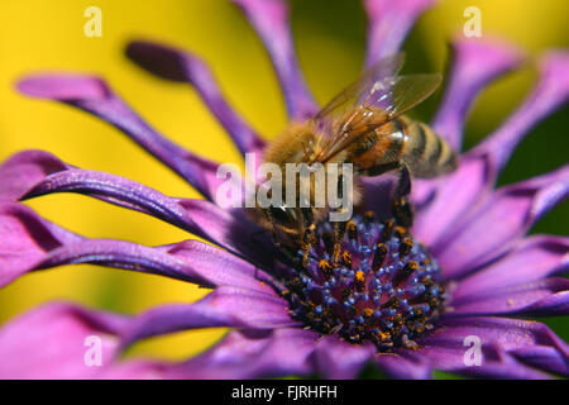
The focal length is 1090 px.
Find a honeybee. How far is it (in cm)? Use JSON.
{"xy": [362, 147], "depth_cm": 6.7}
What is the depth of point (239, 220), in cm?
7.1
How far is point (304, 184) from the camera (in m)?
0.07
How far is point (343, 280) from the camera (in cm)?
6.7
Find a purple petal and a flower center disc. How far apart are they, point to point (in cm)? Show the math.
Purple petal: at (124, 120), depth: about 7.0 cm
Flower center disc: at (368, 285), depth: about 6.8 cm
Difference across the image: about 1.9 cm
Depth difference = 7.0 - 6.8 = 0.2 cm
Straight-line distance = sqrt(difference across the image^2 + depth difference^2) = sqrt(1.9^2 + 0.2^2) = 1.9 cm
